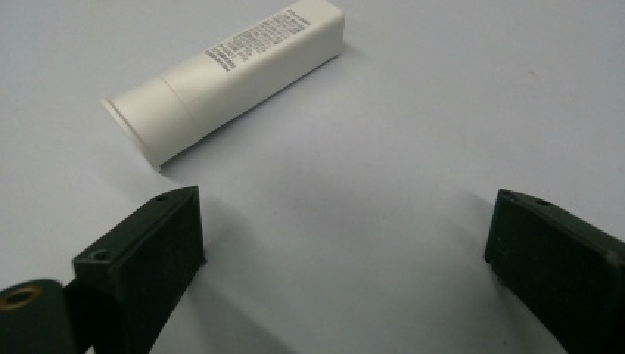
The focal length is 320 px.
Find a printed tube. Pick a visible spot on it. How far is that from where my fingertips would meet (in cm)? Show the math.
Where the fingertips would meet: at (337, 195), depth ≈ 11.2 cm
Printed tube: at (229, 75), depth ≈ 10.4 cm
Ahead = object depth − fingertip depth = 10.4 − 11.2 = -0.8 cm
Right of the fingertips ≈ -3.6 cm
Down from the fingertips ≈ -3.9 cm
Straight-line distance = √(ahead² + right² + down²) = √((-0.8)² + (-3.6)² + (-3.9)²) = 5.4 cm
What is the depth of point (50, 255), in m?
0.10
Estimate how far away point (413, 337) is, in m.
0.09
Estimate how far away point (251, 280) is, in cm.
9.5
